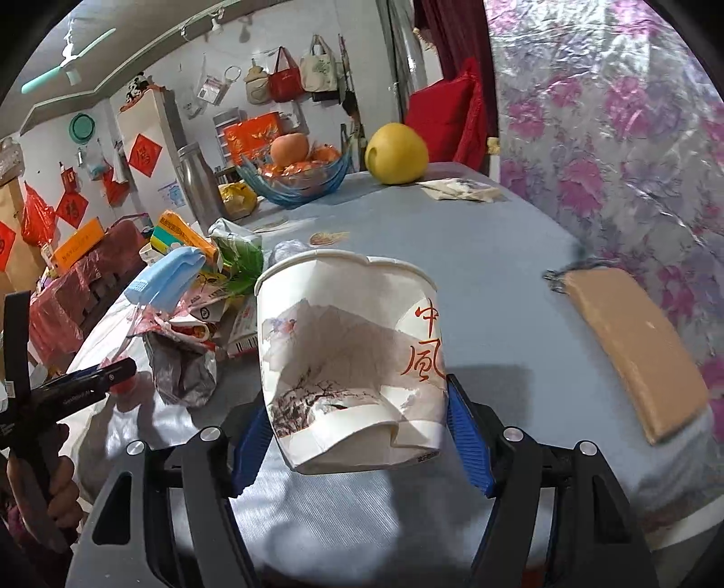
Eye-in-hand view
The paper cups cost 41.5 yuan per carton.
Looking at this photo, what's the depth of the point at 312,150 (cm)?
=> 50.3
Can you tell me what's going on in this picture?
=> A black gripper with blue pads is holding a crumpled white paper cup over a cluttered table in a homely room, with fruit, bags and red wall decorations in the background.
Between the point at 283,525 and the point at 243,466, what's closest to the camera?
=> point at 243,466
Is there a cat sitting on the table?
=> No, there's no cat.
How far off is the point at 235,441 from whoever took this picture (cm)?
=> 7.2
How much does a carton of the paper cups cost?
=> 41.5 yuan
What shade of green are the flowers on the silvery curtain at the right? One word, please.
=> Pink
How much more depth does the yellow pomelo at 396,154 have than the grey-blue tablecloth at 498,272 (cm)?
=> 22.4
